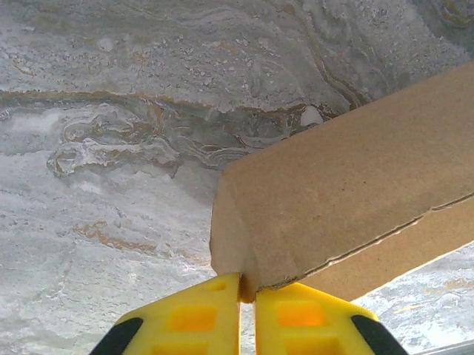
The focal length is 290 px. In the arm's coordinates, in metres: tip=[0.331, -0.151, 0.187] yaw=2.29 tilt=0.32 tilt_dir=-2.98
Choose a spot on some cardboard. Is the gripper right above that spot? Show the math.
Cardboard: pixel (374, 231)
Where the gripper would land: (211, 184)
Offset right in the image ≈ 0.044 m
Offset up in the image ≈ 0.016 m (measured in the arm's xy plane; from this camera angle, the point appears below the landing spot)
Image right, in the arm's axes = (cos(yaw), sin(yaw)) = (cos(2.29), sin(2.29)) = (-0.659, 0.752)
Image up, in the arm's axes = (-sin(yaw), cos(yaw)) = (-0.752, -0.659)
Move = offset right * image right + offset up * image up = 0.044 * (-0.659, 0.752) + 0.016 * (-0.752, -0.659) = (-0.041, 0.023) m
Target = tip + move = (0.331, -0.151) + (-0.041, 0.023) = (0.290, -0.128) m
Distance to move = sqrt((-0.041)^2 + 0.023^2) = 0.047 m
Lined up (within 0.02 m)? 0.047 >= 0.02, so no
